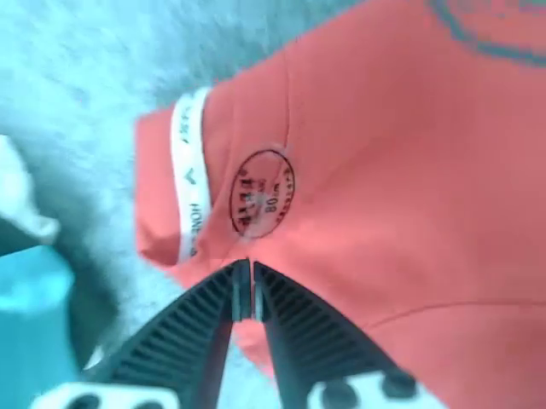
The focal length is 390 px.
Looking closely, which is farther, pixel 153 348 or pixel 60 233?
pixel 60 233

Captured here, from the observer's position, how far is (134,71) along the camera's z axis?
142mm

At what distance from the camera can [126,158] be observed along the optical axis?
15.2 cm

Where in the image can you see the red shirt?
(384, 196)

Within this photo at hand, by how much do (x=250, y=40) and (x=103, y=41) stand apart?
0.171 ft

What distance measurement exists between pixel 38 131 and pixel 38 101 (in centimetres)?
1.1

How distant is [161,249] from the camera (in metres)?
0.141

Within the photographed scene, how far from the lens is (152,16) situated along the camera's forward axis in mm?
135

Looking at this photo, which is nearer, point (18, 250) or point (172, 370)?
point (172, 370)

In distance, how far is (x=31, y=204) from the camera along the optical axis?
153 millimetres

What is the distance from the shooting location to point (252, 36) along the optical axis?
140 mm

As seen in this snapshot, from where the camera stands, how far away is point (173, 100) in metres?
0.146

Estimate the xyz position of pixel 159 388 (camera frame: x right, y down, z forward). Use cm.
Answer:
(-2.1, 3.8, 7.8)

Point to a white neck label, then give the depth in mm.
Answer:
(189,170), 133 mm

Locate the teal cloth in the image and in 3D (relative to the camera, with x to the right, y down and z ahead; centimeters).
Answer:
[30, 325], at (-7.9, 4.2, 13.1)

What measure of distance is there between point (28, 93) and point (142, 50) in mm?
47

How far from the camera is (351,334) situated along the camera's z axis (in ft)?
0.307

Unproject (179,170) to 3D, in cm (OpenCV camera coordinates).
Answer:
(-2.9, -1.0, 13.3)

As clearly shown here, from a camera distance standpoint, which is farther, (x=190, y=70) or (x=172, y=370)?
(x=190, y=70)

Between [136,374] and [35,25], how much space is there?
12.6cm
